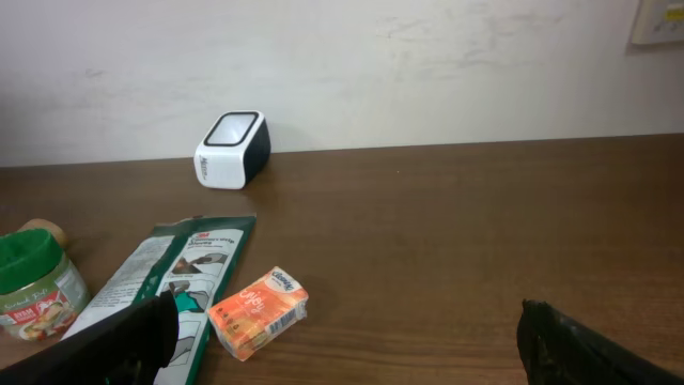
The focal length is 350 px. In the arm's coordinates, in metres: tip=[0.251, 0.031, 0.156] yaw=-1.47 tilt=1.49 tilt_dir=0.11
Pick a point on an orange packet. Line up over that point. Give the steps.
Orange packet: pixel (250, 317)
Spot straight below the gripper: below the image
Error right in the image: about -0.091 m
Error up in the image: about 0.129 m
Image right, in the arm's axes = (cos(yaw), sin(yaw)) = (cos(-1.47), sin(-1.47)) = (0.101, -0.995)
Image up, in the arm's axes = (-sin(yaw), cos(yaw)) = (0.995, 0.101)
Move = error right * image right + error up * image up = -0.091 * (0.101, -0.995) + 0.129 * (0.995, 0.101) = (0.119, 0.104) m
Goal = tip + move = (0.251, 0.031) + (0.119, 0.104) = (0.370, 0.135) m
Distance to move = sqrt(0.119^2 + 0.104^2) = 0.158 m
Lined up before moving (within 0.02 m)? 0.158 >= 0.02, so no
